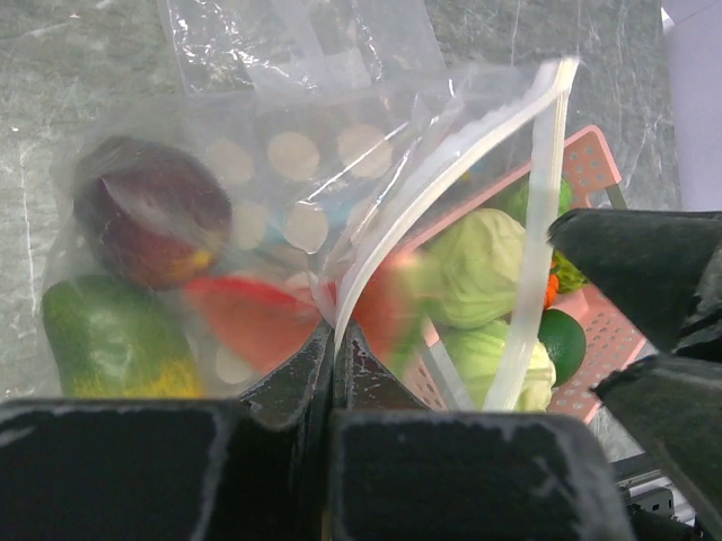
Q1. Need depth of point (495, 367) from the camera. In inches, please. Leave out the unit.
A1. 12

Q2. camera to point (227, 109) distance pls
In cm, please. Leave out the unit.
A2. 32

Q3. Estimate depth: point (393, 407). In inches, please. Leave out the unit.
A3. 3

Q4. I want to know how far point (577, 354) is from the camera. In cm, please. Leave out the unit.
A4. 40

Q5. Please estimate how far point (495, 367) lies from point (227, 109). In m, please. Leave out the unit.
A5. 0.27

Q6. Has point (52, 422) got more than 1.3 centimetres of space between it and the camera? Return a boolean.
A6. True

